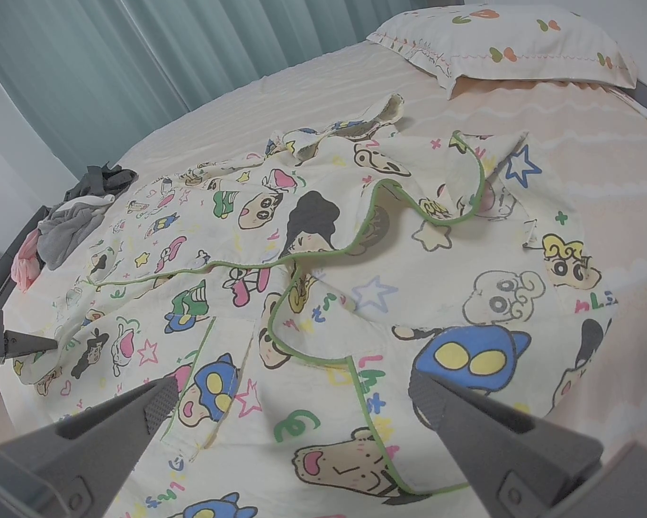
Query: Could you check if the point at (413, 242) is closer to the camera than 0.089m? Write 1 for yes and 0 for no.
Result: 0
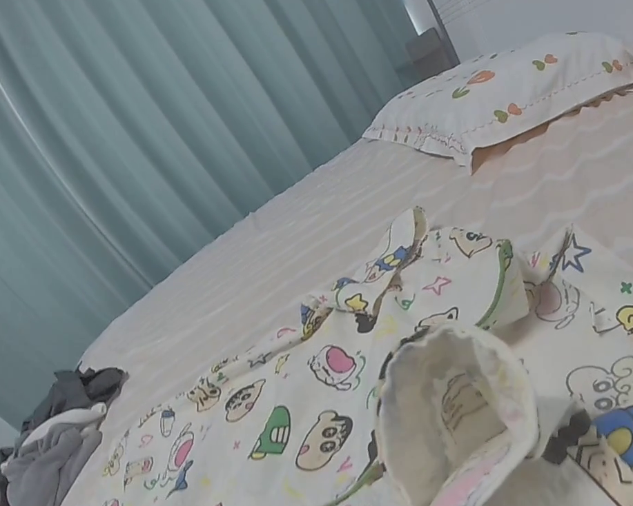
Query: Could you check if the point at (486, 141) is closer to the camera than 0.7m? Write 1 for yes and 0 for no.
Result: 1
